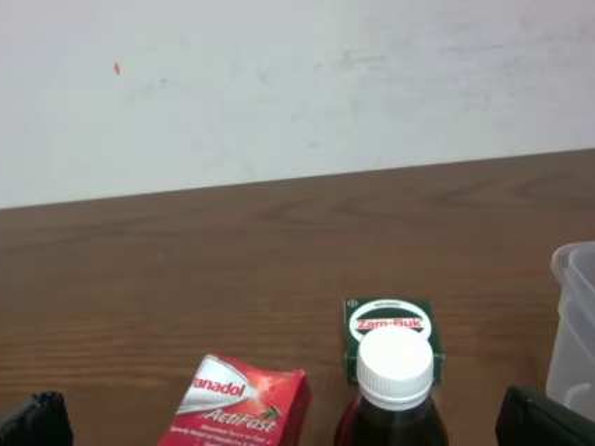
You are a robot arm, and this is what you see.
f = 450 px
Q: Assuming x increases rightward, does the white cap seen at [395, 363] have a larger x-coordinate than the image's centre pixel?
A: yes
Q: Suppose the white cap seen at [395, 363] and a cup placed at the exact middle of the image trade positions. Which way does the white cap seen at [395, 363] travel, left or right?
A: left
